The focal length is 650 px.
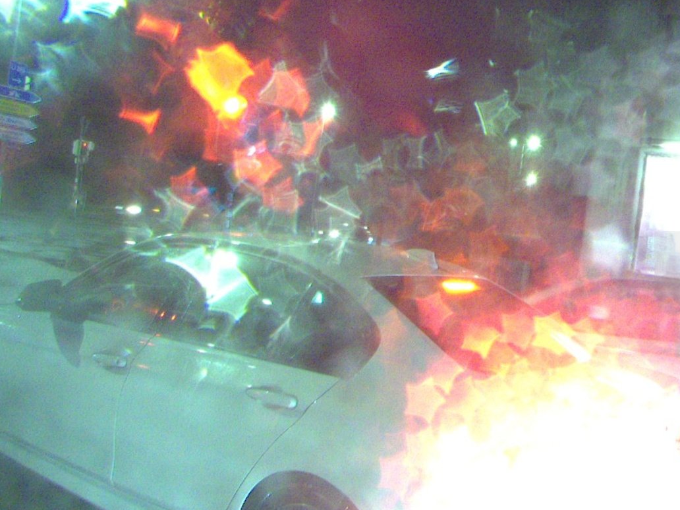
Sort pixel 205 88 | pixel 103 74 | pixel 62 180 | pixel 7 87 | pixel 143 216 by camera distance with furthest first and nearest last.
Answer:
pixel 205 88 → pixel 103 74 → pixel 62 180 → pixel 143 216 → pixel 7 87

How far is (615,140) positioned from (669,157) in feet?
3.31

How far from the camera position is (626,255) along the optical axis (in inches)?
408

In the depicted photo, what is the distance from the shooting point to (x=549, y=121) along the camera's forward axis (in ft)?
116

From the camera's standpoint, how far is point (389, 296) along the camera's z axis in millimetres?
2518

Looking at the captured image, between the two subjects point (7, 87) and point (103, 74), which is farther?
point (103, 74)

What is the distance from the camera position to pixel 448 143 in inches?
1202

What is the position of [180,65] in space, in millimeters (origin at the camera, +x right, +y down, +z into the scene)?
(-16468, -19338, 72199)

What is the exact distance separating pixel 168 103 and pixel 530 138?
22.6m

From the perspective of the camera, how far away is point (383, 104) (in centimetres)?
2980

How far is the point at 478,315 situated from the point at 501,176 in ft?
111

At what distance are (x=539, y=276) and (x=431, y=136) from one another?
1669 cm

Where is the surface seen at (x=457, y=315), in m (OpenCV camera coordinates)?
(0.54, 0.26, 2.90)

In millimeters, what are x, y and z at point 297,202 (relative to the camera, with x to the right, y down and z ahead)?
(-4012, -5146, 67330)

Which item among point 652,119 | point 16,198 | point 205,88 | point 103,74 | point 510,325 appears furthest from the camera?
point 205,88

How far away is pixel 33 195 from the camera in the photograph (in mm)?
48356

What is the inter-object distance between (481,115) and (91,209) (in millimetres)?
28474

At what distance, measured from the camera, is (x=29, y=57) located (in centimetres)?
2690

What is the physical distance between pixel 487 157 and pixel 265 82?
1367 inches

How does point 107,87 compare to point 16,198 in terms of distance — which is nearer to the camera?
point 16,198

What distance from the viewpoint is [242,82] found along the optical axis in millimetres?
63668

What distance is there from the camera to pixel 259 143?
12.8 metres

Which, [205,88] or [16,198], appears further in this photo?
[205,88]
